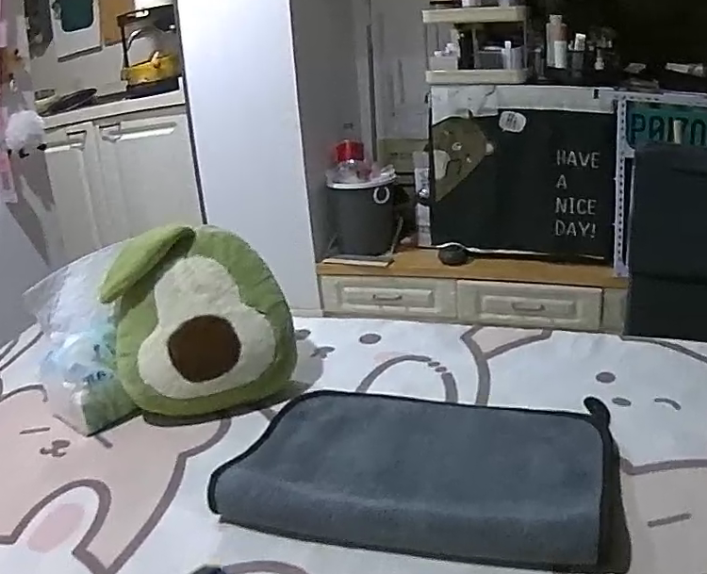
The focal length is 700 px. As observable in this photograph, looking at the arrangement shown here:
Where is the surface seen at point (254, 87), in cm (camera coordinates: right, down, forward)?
(-35.3, -69.2, 234.4)

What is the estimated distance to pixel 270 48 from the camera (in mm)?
2270

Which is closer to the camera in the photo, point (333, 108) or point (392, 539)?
point (392, 539)

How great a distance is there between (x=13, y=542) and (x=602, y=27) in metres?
2.156

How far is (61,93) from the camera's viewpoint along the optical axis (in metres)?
3.139

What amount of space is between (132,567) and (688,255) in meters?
1.142

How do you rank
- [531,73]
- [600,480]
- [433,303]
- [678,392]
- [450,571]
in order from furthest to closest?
[433,303] > [531,73] > [678,392] > [600,480] > [450,571]

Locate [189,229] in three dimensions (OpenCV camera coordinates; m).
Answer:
(-0.163, -0.060, 0.690)

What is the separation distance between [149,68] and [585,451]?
7.867 ft

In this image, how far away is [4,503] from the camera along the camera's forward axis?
574 mm

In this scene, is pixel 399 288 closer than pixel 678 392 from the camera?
No

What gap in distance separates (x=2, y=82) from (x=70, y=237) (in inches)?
71.49

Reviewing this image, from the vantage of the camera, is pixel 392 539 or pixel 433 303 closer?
pixel 392 539

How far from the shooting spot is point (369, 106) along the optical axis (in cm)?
269.3

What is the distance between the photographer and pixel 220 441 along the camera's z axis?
629 mm

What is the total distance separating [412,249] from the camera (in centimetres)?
254.4

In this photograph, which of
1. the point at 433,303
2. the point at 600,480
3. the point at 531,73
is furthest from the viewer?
the point at 433,303

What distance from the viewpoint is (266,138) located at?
7.883 feet

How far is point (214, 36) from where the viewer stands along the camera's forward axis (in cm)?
231.6

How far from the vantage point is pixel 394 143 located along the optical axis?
8.931 ft

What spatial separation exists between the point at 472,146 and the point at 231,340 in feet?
5.817

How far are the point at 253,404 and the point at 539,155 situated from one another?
175.1 cm

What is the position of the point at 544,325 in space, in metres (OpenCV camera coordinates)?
(0.642, 0.124, 2.311)
